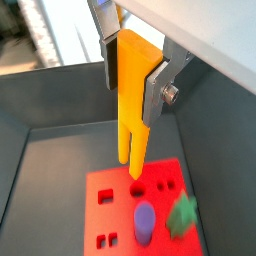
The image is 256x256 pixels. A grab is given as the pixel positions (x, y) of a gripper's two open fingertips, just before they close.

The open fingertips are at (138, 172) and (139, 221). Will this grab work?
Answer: No

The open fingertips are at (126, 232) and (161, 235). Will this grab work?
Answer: Yes

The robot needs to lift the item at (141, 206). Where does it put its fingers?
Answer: [[128, 218], [160, 228]]

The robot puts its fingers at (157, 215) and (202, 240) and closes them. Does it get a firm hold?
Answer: No

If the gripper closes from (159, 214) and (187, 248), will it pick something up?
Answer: No

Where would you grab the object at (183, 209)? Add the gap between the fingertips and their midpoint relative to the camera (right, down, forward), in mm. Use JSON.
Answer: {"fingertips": [[169, 199], [196, 232]], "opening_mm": 55, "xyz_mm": [98, 111, 263]}

